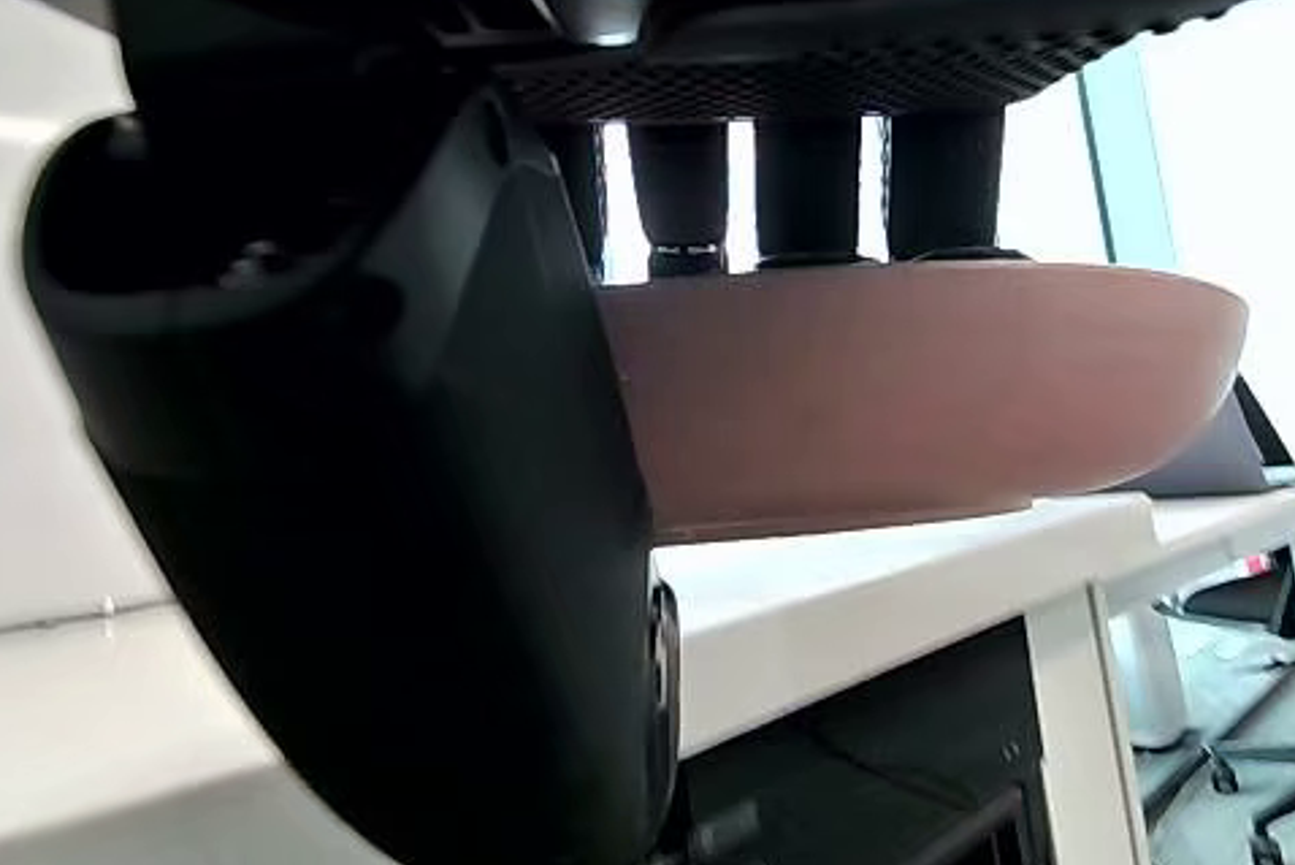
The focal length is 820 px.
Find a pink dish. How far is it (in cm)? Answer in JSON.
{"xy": [930, 389], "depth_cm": 8.1}
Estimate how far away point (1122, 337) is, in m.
0.09
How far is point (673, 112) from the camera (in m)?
0.09
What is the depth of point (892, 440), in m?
0.08
